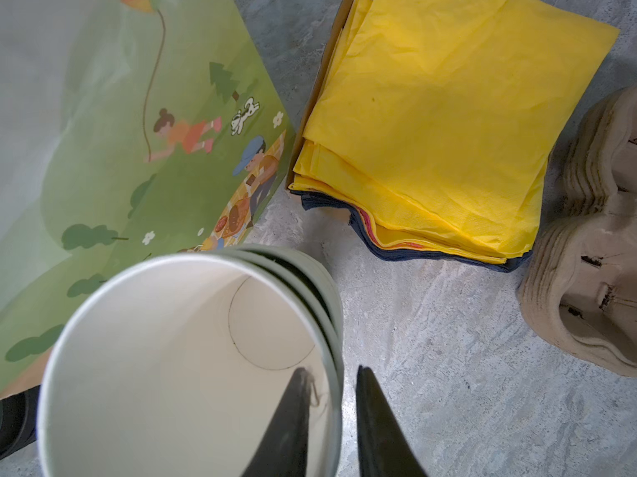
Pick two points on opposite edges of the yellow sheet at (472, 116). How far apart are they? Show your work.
Physical size ≈ 19.8 cm
Endpoints: (339, 65), (551, 147)
Size in pixels = √((551 - 339)² + (147 - 65)²) = 227 px
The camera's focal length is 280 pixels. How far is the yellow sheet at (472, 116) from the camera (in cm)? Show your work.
Depth = focal length × physical size / size in pixels = 280 × 19.8 / 227 = 24.4 cm
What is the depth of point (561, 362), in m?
0.284
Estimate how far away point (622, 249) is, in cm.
22.9
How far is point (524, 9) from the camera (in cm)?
24.8
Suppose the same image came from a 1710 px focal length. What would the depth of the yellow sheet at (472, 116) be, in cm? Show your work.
Depth = focal length × physical size / size in pixels = 1710 × 19.8 / 227 = 149.2 cm
